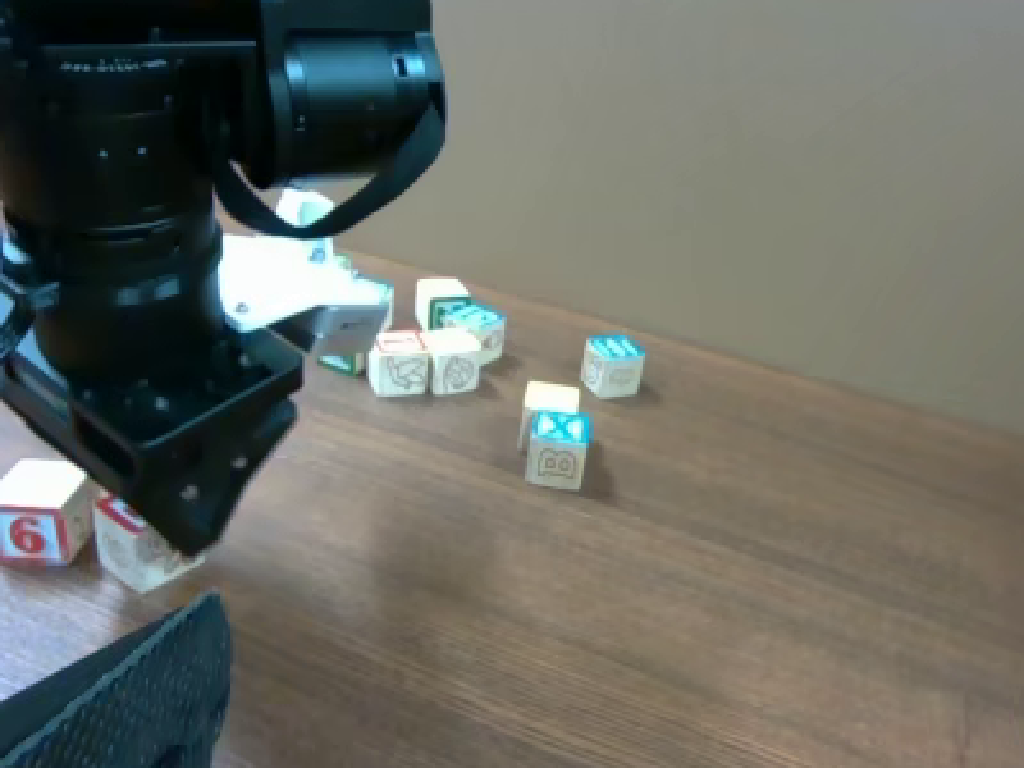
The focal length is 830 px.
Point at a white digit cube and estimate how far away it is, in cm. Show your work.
Location: (556, 449)
Edge pixels: (552, 487), (563, 414)
Size in the image = √((563 − 552)² + (487 − 414)²) = 74 px
Real size ≈ 4.0 cm
Distance from the camera = focal length × real size / size in the image = 830 × 4.0 / 74 = 44.9 cm
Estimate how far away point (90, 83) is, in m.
0.205
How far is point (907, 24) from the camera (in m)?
0.536
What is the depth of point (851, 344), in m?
0.621
